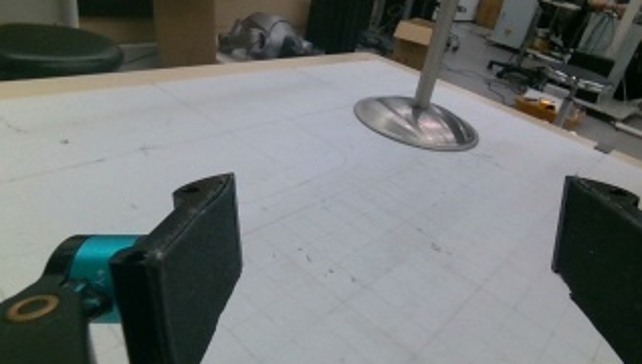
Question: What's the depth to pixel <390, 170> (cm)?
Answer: 39.1 cm

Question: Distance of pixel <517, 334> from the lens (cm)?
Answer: 24.0 cm

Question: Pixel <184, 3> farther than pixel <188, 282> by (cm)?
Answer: 211.8 cm

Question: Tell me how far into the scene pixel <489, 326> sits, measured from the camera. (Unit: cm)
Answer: 24.2 cm

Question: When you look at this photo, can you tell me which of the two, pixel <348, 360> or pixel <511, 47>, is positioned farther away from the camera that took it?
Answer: pixel <511, 47>

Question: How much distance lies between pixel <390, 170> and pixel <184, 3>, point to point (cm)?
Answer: 212.6 cm

